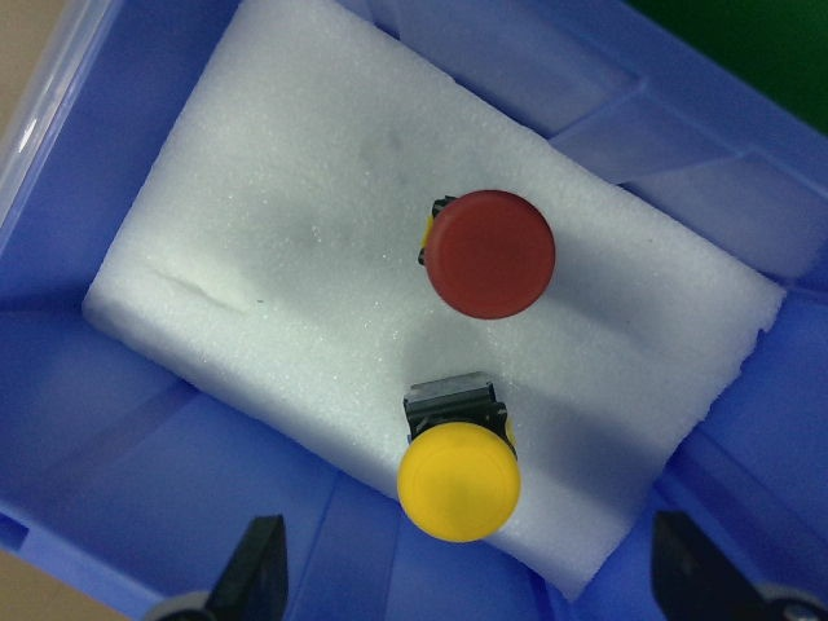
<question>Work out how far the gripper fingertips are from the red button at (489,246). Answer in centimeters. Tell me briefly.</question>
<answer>Straight-line range from the fingertips to the red button at (489,246): 8 cm.</answer>
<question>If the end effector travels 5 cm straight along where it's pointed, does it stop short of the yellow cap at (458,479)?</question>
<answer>No.</answer>
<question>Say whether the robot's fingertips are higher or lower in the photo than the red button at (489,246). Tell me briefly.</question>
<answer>In the photo, the robot's fingertips appear lower than the red button at (489,246).</answer>
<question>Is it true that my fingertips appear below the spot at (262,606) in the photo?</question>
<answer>No.</answer>
